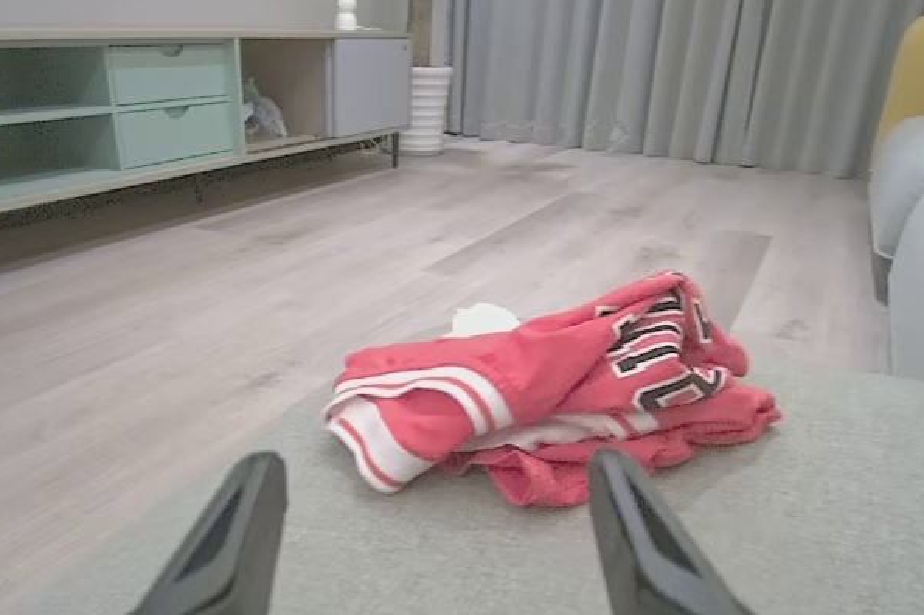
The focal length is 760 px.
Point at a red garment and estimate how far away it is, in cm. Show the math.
Location: (607, 375)
Endpoints: (529, 322), (575, 504)
Size in the image = √((575 - 529)² + (504 - 322)²) = 188 px
Physical size ≈ 7.6 cm
Depth = focal length · physical size / size in the image = 760 · 7.6 / 188 = 30.7 cm
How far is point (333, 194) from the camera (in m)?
2.589
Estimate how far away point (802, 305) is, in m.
1.725
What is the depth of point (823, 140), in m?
3.297
